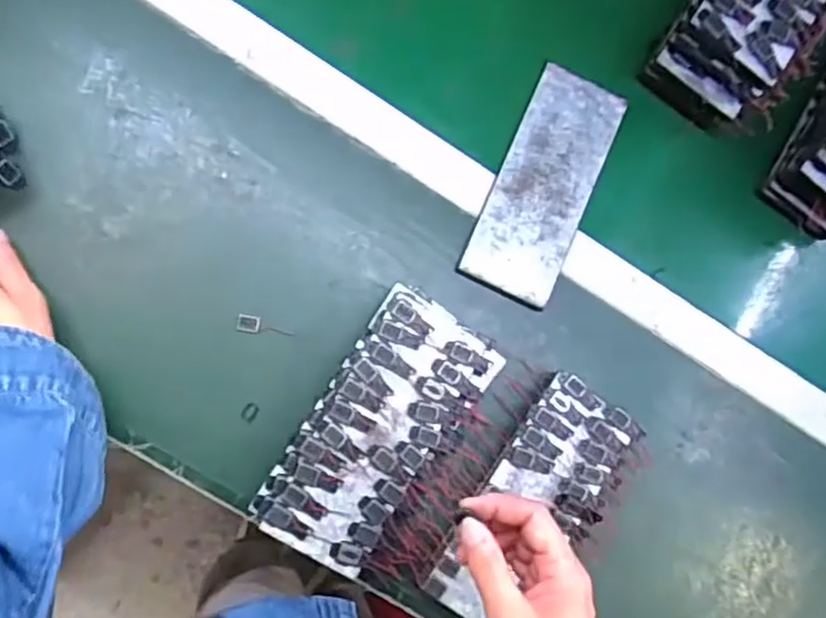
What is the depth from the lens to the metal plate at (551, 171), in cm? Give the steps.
Opposite edges: (587, 80), (498, 291)
True size across the line of sight ≈ 19.4 cm
Size in the image = √((587 − 498)² + (291 − 80)²) = 229 px
Focal length ≈ 690 px
Depth = focal length × true size ÷ size in the image = 690 × 19.4 ÷ 229 = 58.5 cm
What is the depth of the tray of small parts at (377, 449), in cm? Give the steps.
Opposite edges: (453, 315), (299, 552)
True size across the line of sight ≈ 21.7 cm
Size in the image = √((453 − 299)² + (552 − 315)²) = 283 px
Depth = focal length × true size ÷ size in the image = 690 × 21.7 ÷ 283 = 52.9 cm
